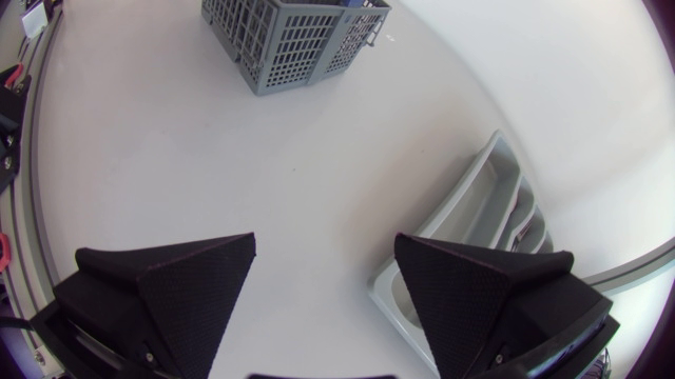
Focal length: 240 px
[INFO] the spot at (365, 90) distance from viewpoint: 31.6 centimetres
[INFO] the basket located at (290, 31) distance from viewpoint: 17.4 centimetres
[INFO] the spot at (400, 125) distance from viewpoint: 31.4 centimetres
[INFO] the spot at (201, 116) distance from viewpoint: 21.4 centimetres
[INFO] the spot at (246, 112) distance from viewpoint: 23.4 centimetres
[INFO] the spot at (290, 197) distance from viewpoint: 21.8 centimetres
